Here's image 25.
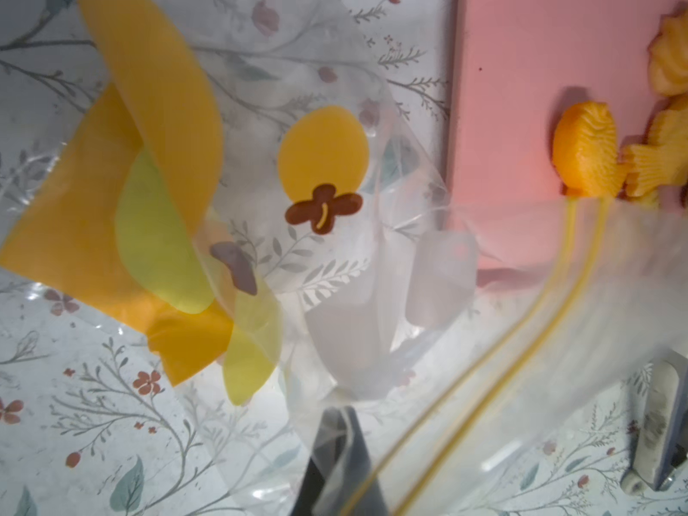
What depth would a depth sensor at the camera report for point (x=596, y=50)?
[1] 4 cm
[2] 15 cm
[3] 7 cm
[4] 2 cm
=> 2
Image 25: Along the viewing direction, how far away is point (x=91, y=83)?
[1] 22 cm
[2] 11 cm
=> 2
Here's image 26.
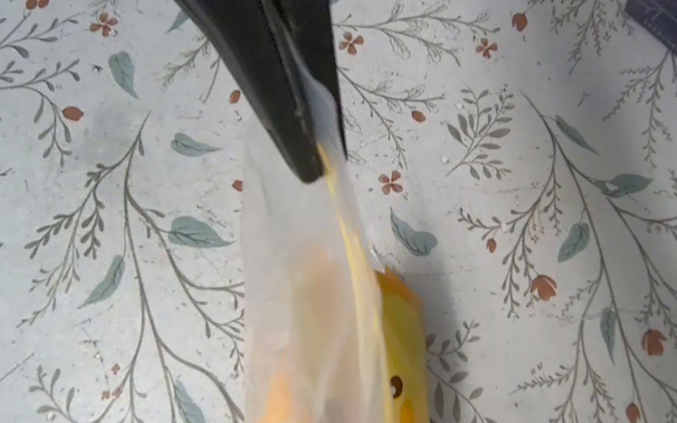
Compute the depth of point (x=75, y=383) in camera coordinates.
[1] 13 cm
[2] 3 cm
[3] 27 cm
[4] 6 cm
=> 3
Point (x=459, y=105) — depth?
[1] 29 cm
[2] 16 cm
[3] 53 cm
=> 1
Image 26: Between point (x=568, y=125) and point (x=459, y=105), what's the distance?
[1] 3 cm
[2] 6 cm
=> 2
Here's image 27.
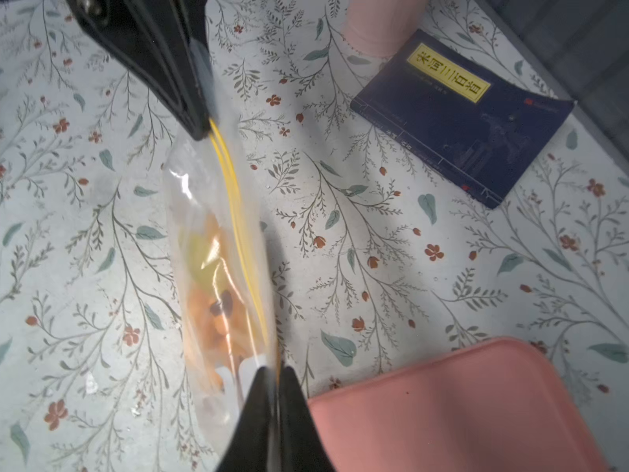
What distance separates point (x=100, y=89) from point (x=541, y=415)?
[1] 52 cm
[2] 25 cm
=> 1
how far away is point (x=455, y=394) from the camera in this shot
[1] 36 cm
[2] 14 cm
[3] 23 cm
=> 3
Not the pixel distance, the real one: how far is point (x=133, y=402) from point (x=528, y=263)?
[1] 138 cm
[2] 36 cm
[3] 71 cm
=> 2
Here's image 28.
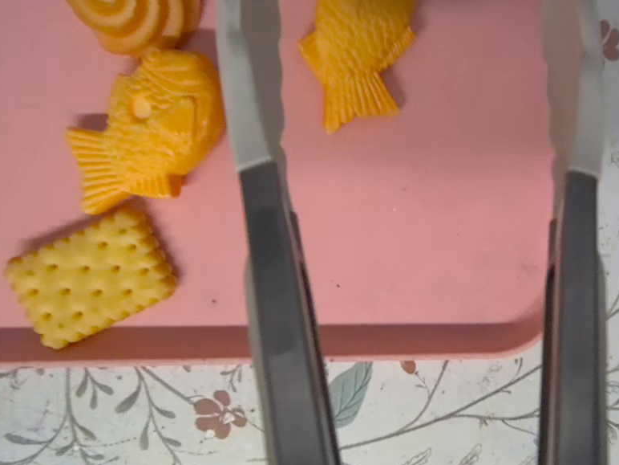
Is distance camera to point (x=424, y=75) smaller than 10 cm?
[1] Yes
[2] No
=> 2
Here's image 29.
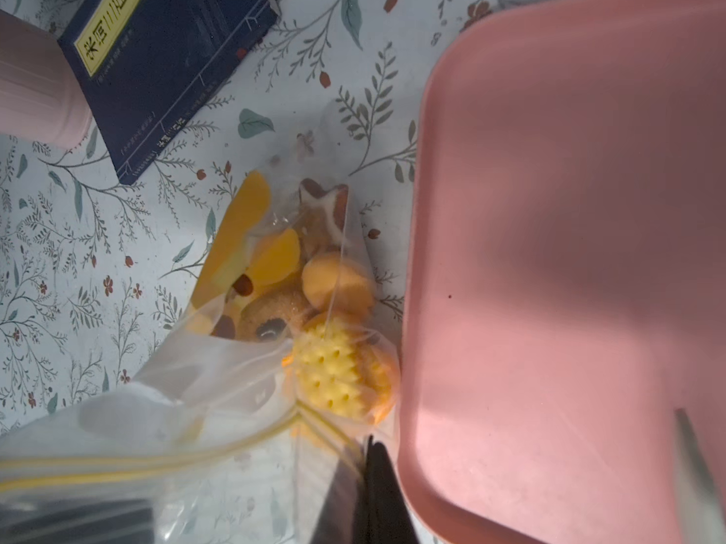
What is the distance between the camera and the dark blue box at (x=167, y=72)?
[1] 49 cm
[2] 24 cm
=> 2
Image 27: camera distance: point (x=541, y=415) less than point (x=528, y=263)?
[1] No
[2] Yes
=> 2
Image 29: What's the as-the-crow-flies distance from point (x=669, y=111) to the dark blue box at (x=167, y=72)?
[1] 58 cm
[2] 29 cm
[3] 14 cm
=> 2
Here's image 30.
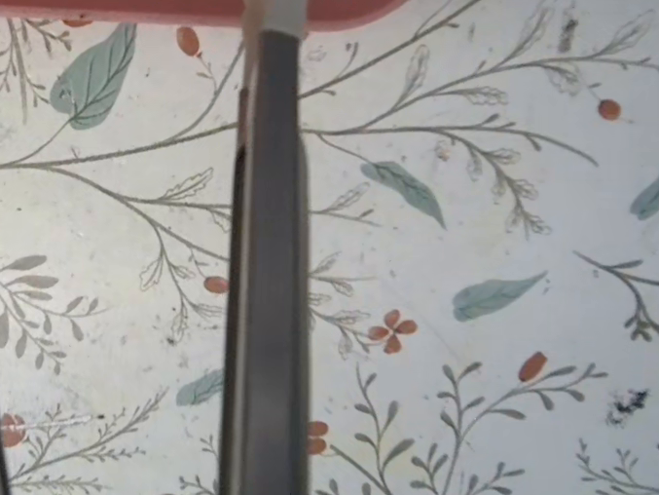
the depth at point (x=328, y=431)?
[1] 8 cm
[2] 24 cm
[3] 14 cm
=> 2
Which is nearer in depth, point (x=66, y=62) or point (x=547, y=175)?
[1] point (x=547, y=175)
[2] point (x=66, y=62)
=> 2
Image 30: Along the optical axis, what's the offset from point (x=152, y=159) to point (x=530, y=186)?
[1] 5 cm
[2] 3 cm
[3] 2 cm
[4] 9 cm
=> 1
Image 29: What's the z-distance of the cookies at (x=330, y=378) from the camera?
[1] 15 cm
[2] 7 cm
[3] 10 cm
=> 1
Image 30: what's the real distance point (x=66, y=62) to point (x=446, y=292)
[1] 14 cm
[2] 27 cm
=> 1
